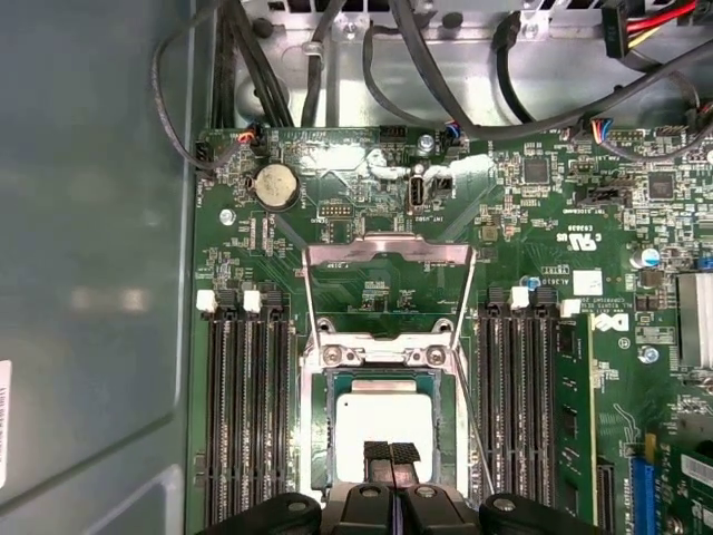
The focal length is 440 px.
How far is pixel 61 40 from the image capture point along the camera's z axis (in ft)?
0.40

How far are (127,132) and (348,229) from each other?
0.10 meters

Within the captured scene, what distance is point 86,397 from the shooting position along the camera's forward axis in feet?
0.44

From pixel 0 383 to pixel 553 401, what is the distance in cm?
19.8

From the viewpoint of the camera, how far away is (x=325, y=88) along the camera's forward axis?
22.9cm

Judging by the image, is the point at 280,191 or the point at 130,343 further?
the point at 280,191

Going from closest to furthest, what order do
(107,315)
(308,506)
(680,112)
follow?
(308,506)
(107,315)
(680,112)

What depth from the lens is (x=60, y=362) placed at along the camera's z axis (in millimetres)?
123

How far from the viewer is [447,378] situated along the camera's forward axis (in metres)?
0.20

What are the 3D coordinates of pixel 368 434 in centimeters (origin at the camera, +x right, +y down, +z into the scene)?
(0.5, 7.0, 19.3)

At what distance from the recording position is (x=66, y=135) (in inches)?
4.87

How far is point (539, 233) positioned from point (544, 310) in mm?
37

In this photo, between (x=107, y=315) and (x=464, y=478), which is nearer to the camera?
(x=107, y=315)

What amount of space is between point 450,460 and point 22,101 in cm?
19.9

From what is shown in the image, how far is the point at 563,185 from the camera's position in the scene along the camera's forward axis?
8.14 inches

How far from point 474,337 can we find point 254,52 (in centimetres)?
17.8

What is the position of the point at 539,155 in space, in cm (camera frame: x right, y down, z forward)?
(8.7, -5.6, 20.8)

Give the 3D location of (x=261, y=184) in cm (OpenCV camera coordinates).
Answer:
(-4.4, -4.2, 20.5)

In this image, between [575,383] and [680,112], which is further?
[680,112]

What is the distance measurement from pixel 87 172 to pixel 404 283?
13.2 cm

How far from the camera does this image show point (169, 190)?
0.19 meters

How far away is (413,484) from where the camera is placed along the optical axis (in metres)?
0.12

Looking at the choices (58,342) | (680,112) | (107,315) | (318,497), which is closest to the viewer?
(58,342)
